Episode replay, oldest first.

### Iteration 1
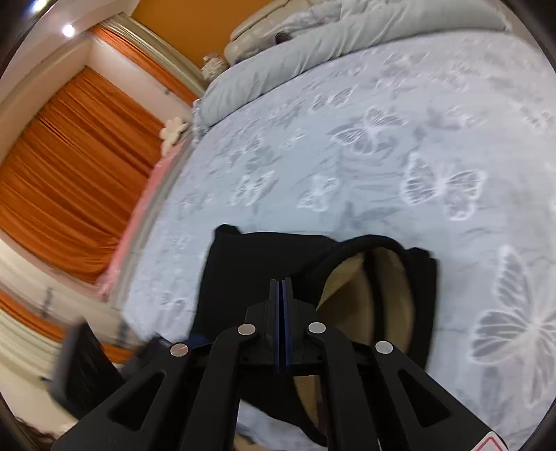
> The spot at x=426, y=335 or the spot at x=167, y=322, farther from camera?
The spot at x=167, y=322 is the more distant one.
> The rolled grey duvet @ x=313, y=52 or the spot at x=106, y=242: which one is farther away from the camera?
The spot at x=106, y=242, I'd say.

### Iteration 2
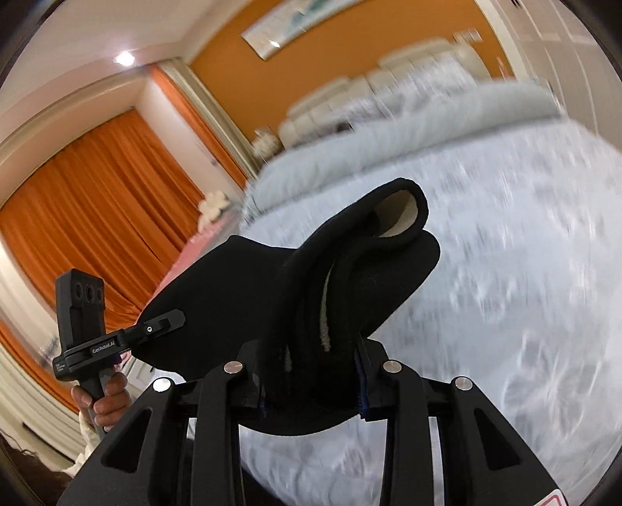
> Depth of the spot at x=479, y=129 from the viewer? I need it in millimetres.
Somewhere near 638 mm.
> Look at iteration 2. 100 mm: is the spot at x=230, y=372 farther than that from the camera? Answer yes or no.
No.
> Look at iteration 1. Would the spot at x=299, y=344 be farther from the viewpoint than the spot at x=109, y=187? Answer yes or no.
No.
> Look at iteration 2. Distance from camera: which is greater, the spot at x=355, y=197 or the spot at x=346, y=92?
Farther: the spot at x=346, y=92
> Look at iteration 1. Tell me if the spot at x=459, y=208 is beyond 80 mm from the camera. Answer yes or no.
Yes.
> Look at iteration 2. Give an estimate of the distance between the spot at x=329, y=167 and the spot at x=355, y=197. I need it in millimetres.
Around 322 mm.
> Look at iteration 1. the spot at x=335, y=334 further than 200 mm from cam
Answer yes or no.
No.
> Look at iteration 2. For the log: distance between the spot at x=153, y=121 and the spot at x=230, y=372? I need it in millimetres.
That's roughly 3054 mm.
